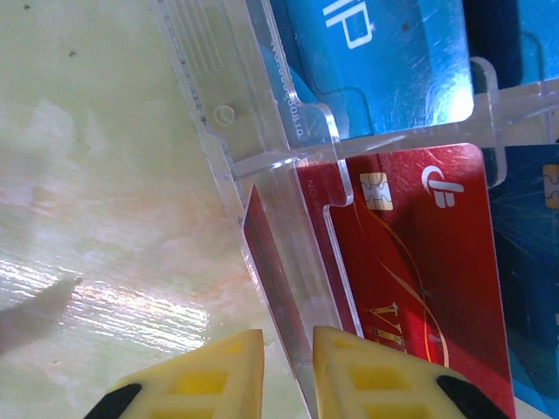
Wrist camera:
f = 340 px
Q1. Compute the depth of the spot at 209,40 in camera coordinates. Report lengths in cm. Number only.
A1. 11.8

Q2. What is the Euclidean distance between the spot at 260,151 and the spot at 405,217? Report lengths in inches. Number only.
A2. 2.5

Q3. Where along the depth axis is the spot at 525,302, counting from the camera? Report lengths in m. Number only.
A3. 0.094

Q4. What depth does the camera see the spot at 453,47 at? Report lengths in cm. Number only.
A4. 6.5

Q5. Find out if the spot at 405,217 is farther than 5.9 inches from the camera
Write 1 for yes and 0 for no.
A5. 0

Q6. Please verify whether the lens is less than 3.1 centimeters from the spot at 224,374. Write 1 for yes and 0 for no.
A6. 0

